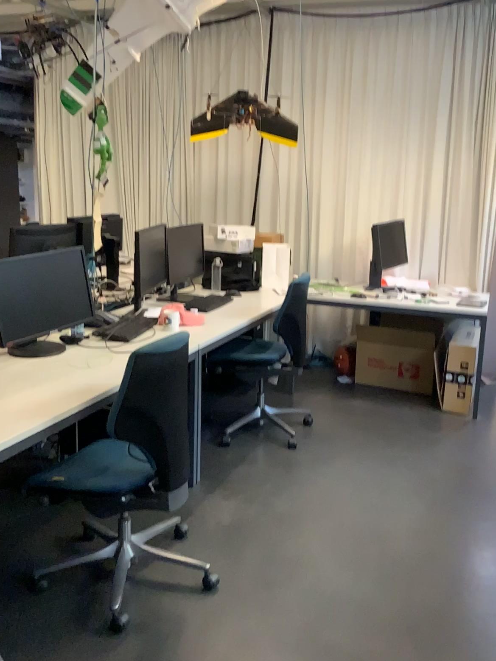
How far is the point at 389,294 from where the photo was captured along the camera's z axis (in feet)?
15.4

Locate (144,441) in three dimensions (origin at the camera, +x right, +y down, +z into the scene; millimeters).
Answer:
(-366, 391, 2423)

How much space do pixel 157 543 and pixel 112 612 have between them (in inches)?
18.1

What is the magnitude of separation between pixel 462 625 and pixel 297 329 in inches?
89.6

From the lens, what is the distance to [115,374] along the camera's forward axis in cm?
274

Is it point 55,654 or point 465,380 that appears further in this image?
point 465,380

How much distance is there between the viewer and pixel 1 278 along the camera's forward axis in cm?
295

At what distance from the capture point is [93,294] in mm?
3535

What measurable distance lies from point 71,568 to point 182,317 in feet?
4.92

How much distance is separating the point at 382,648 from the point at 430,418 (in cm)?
232

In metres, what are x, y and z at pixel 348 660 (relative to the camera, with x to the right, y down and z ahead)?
(0.32, 1.06, 2.21)

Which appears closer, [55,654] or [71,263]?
[55,654]

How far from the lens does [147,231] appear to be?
370 cm

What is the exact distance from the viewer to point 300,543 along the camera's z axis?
291 cm

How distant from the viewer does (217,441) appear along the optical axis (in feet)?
12.9

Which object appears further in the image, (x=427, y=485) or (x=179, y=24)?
(x=179, y=24)

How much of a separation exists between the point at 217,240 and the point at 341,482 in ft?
6.99

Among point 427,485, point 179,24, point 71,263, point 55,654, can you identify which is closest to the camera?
point 55,654

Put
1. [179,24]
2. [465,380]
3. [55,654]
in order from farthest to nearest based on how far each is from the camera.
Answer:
[465,380] → [179,24] → [55,654]

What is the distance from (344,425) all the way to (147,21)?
270 centimetres

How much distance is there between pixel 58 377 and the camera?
270 cm

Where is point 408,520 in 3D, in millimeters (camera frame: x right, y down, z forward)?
(735, 871, 3112)

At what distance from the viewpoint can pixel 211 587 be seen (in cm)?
257
